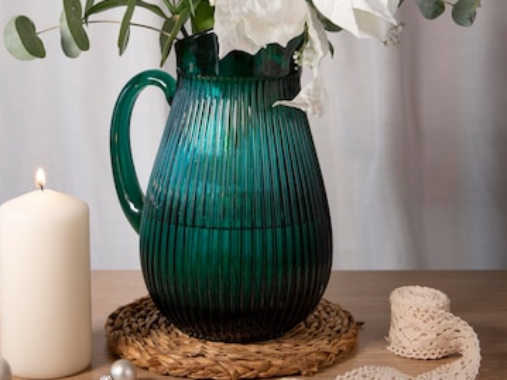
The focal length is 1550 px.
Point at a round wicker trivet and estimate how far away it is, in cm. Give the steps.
Position in the image: (223, 356)
Edges: (108, 342), (353, 348)
Span in the image = √((353 - 108)² + (348 - 342)²) = 245 px
Actual span ≈ 19.0 cm
Distance = focal length × actual span / span in the image = 1550 × 19.0 / 245 = 120.2 cm
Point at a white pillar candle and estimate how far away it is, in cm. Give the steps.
Position in the image: (44, 284)
Edges: (41, 170), (47, 377)
Span in the image = √((47 - 41)² + (377 - 170)²) = 207 px
Actual span ≈ 15.7 cm
Distance = focal length × actual span / span in the image = 1550 × 15.7 / 207 = 117.6 cm
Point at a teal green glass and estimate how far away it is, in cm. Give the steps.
Position in the image: (229, 194)
Edges: (206, 33), (246, 341)
Span in the image = √((246 - 206)² + (341 - 33)²) = 311 px
Actual span ≈ 23.7 cm
Distance = focal length × actual span / span in the image = 1550 × 23.7 / 311 = 118.1 cm
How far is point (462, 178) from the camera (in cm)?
156.0
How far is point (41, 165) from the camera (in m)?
1.597
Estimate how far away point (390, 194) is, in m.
1.567
